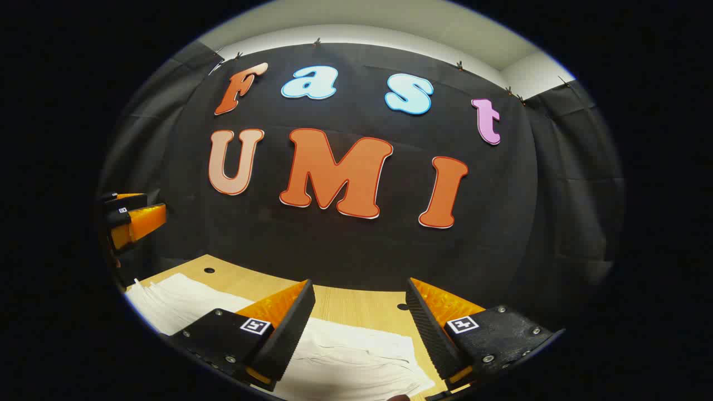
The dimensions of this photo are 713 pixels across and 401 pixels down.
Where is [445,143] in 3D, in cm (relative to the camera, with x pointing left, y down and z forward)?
(-32.3, -25.8, 56.8)

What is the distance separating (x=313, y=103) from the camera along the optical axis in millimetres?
521

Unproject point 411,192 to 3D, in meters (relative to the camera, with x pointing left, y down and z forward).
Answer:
(-0.185, -0.049, 0.596)

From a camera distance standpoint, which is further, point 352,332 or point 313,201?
point 313,201

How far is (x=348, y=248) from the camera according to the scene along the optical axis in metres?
0.630

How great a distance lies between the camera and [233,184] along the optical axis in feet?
1.843

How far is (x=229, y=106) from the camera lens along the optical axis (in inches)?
19.82

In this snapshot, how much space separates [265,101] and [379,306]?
3.285 feet

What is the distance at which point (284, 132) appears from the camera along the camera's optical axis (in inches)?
21.14

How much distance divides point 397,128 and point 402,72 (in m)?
0.312

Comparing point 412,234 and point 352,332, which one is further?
point 412,234

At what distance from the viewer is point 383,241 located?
63.0 cm

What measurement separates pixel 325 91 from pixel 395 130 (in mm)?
305

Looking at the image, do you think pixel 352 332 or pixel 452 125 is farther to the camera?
pixel 452 125

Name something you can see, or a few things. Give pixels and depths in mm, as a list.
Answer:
- wooden table (356, 306): 565 mm

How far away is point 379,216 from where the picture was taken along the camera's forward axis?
0.607 metres

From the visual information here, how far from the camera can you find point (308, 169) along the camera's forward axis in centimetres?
55.8

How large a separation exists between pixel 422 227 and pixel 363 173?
0.310m
